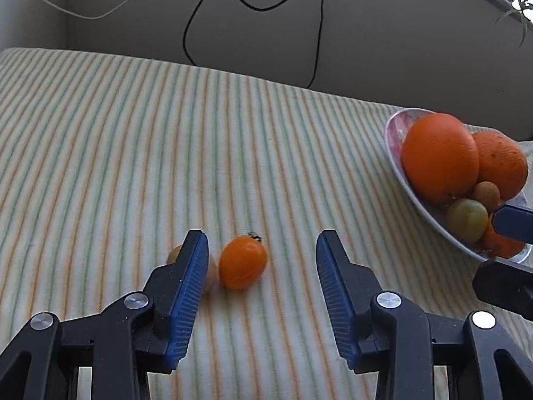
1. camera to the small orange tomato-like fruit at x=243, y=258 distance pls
about 161 mm
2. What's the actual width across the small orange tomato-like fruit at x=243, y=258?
about 28 mm
